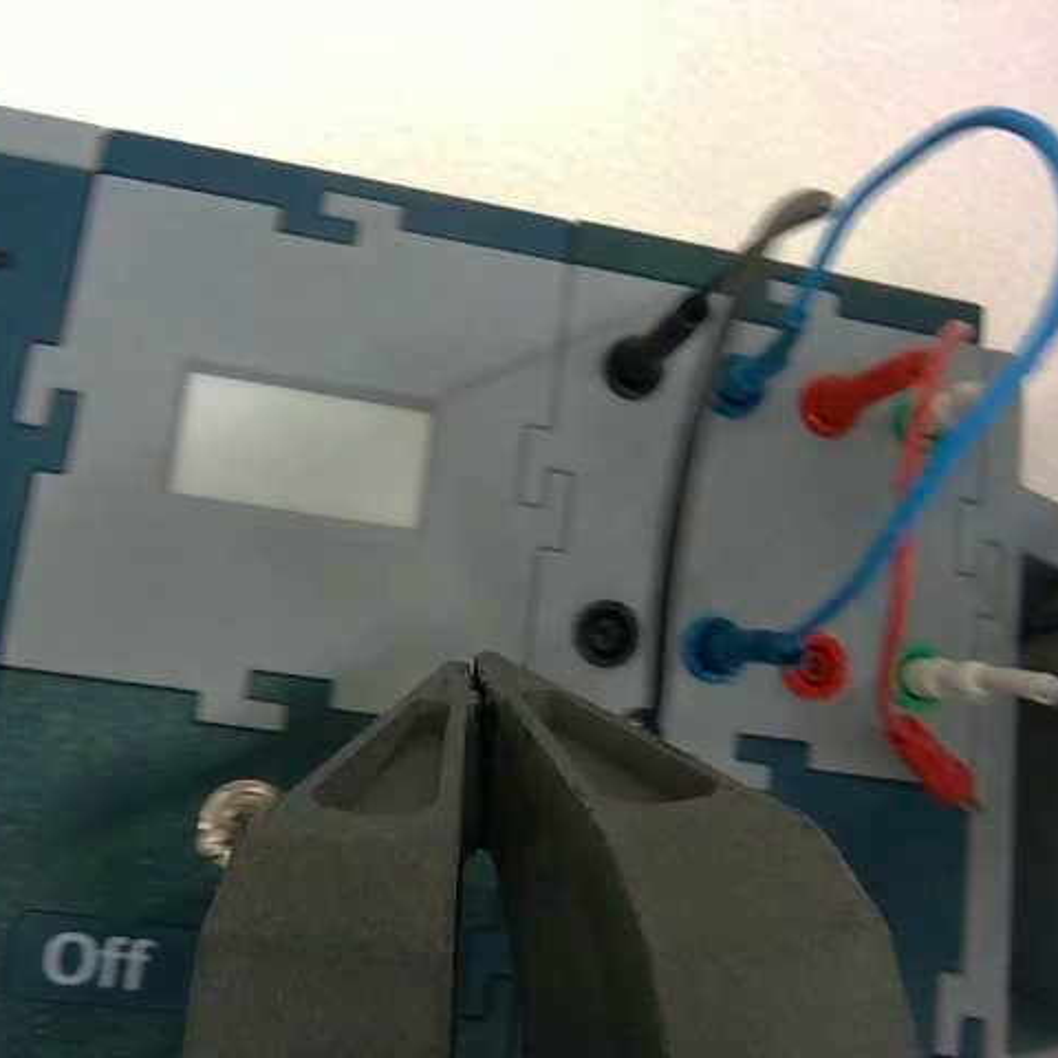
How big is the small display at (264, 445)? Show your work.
True size ≈ 4.9 cm
Endpoints: (174, 431), (427, 471)
Size in pixels = √((427 − 174)² + (471 − 431)²) = 256 px
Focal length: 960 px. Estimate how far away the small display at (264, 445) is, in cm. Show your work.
Distance from the camera = focal length × true size ÷ size in pixels = 960 × 4.9 ÷ 256 = 18.4 cm
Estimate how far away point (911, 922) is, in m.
0.190
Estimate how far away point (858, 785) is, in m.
0.192
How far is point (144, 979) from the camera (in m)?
0.166
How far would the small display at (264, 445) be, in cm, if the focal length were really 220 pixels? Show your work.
Distance from the camera = focal length × true size ÷ size in pixels = 220 × 4.9 ÷ 256 = 4.2 cm
